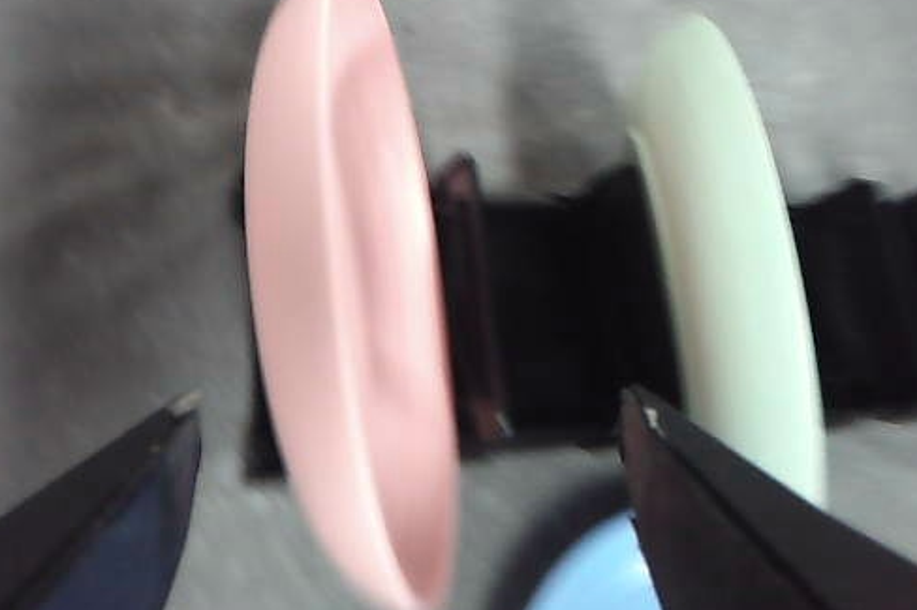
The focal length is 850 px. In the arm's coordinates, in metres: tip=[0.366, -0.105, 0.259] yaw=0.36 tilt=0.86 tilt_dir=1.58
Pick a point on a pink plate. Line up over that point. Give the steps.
Pink plate: at (348, 289)
Going straight down, the gripper lands at: (188, 537)
Offset right in the image ≈ 0.007 m
Offset up in the image ≈ 0.041 m
Image right, in the arm's axes = (cos(yaw), sin(yaw)) = (cos(0.36), sin(0.36)) = (0.936, 0.352)
Image up, in the arm's axes = (-sin(yaw), cos(yaw)) = (-0.352, 0.936)
Move = offset right × image right + offset up × image up = 0.007 × (0.936, 0.352) + 0.041 × (-0.352, 0.936) = (-0.008, 0.041) m
New position = tip + move = (0.366, -0.105) + (-0.008, 0.041) = (0.358, -0.064) m
Length of the move = √((-0.008)² + 0.041²) = 0.042 m
Lined up before moving (within 0.02 m)? 0.042 ≥ 0.02, so no
